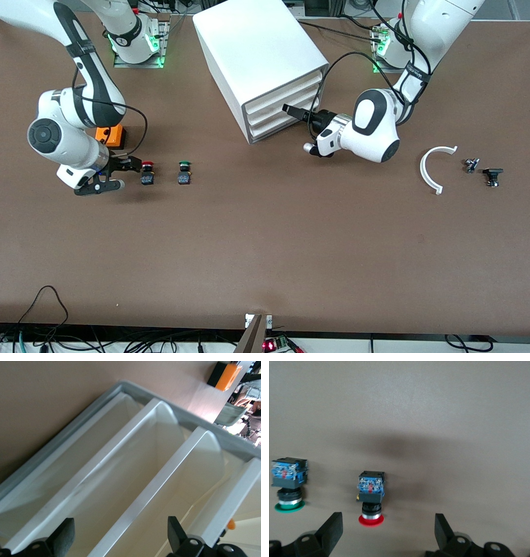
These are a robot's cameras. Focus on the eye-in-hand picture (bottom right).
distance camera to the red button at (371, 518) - 23.2 cm
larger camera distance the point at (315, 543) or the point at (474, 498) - the point at (474, 498)
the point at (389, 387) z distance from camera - 21.5 cm
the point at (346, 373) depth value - 21.2 cm
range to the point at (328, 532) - 12.0 cm
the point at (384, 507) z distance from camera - 26.2 cm
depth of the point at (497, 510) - 25.5 cm
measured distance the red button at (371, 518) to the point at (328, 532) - 11.6 cm
